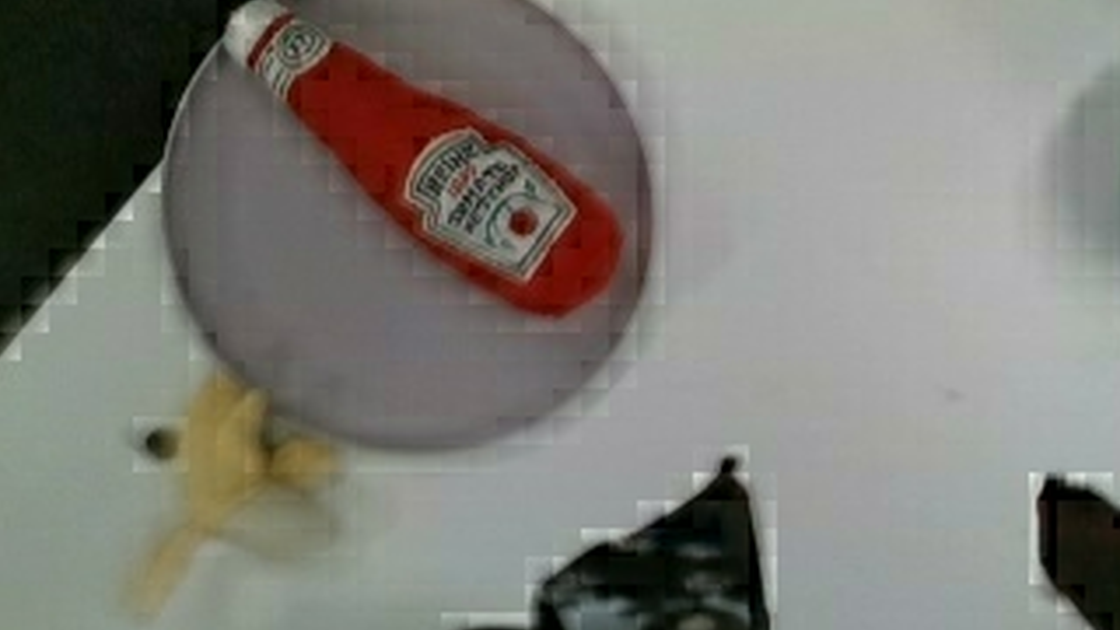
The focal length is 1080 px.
real length of the bottle, in centimetres? Tell me briefly. Somewhere around 22.0 centimeters.
The bottle — how wide is it in reality, in centimetres? Tell me briefly. 5.7 centimeters or so.
Say the depth of the plate. Report lengths in centimetres. Tell me briefly. Roughly 52.9 centimeters from the viewpoint.
Can you tell how far the bottle is from the camera, in centimetres? Tell me briefly. Depth: 48.2 centimeters.
